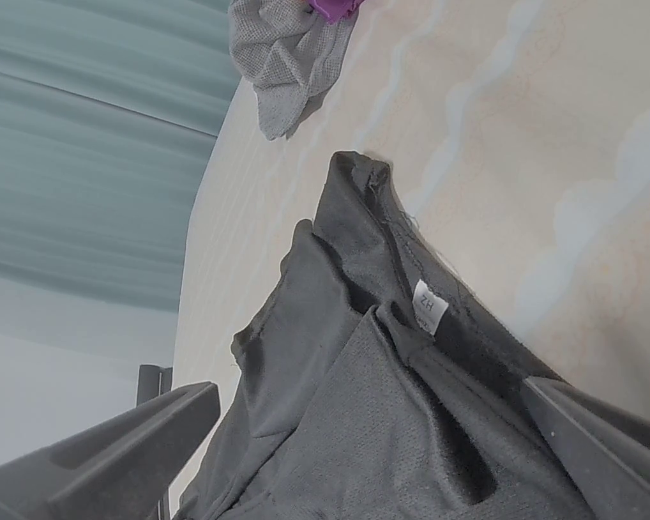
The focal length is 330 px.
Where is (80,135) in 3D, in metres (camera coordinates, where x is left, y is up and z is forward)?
(1.283, 0.605, 1.438)

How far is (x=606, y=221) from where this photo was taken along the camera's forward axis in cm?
7.3

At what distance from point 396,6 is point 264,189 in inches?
10.00

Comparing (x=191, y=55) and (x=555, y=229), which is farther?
(x=191, y=55)

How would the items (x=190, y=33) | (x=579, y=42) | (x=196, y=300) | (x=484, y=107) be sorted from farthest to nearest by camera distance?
(x=190, y=33) → (x=196, y=300) → (x=484, y=107) → (x=579, y=42)

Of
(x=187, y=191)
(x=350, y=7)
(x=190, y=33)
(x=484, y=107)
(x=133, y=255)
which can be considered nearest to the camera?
(x=484, y=107)

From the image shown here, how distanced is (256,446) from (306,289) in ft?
0.459

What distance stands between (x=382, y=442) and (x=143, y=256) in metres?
2.390

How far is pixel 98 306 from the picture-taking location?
2.354 m

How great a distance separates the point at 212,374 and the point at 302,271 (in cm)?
34.8

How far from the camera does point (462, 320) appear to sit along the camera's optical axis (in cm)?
11.5

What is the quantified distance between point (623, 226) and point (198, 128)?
1785 millimetres

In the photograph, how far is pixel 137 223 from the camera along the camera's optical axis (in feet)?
6.350

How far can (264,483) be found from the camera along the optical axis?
24.0 cm

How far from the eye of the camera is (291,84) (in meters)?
0.296

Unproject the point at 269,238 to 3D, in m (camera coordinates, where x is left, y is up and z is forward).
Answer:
(0.057, 0.021, 0.339)

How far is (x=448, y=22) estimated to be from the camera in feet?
0.476

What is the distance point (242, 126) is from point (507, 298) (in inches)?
28.30

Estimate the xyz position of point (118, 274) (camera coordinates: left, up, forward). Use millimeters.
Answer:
(1497, -128, 2223)

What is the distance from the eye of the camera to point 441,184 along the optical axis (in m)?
0.137

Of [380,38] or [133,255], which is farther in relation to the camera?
[133,255]

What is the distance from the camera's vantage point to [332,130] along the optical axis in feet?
0.826

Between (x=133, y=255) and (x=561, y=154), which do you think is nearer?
(x=561, y=154)
